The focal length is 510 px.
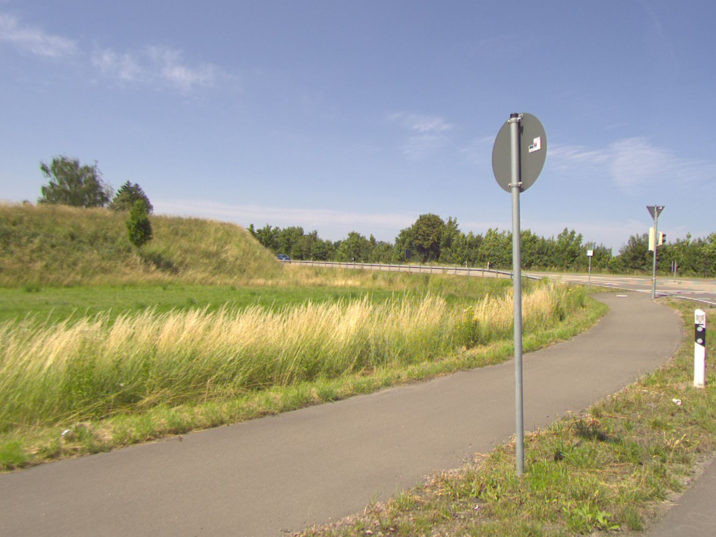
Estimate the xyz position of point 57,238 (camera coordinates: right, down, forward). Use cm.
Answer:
(-2470, -240, 4308)

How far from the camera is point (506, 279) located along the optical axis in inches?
1551

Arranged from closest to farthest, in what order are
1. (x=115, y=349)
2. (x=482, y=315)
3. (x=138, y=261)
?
1. (x=115, y=349)
2. (x=482, y=315)
3. (x=138, y=261)

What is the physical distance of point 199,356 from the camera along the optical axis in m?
7.33

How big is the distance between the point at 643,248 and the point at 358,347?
57772mm

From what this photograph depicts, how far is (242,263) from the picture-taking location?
186 ft

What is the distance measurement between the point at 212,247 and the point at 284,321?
48744 mm

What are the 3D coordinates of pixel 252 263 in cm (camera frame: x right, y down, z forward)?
(-1201, -52, 5916)

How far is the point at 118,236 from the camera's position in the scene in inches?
1878

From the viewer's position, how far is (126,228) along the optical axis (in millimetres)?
45817

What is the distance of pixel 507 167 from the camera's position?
4.12 m

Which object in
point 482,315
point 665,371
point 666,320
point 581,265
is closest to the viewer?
point 665,371

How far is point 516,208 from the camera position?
155 inches

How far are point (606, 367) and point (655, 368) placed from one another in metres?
0.81

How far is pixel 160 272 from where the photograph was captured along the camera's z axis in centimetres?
4614

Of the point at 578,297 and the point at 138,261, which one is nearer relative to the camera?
the point at 578,297

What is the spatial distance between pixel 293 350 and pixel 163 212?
53205 millimetres

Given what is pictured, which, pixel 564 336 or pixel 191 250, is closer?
pixel 564 336

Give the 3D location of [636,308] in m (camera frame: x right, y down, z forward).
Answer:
(11.49, 1.59, 20.79)

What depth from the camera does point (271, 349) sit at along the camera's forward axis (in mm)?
7889

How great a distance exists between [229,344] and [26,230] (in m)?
41.9

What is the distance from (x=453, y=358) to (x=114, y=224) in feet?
155

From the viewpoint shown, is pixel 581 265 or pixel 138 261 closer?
pixel 138 261
